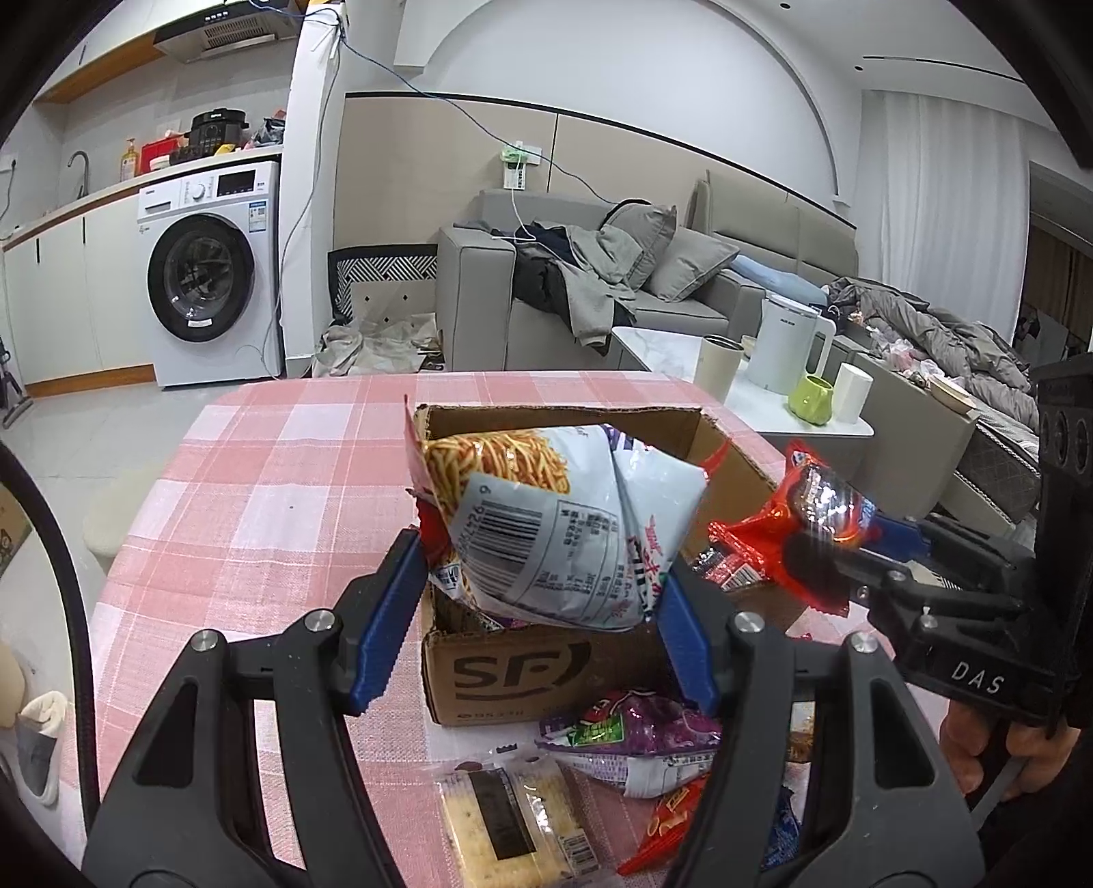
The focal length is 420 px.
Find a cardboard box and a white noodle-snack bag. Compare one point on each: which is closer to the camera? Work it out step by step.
Cardboard box: pixel (479, 676), depth ≈ 14.1 cm
White noodle-snack bag: pixel (567, 525), depth ≈ 8.2 cm
Comparison: 8.2 < 14.1
Closer to the camera: white noodle-snack bag
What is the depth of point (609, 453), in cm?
9.2
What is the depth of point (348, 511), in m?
0.32
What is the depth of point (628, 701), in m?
0.16
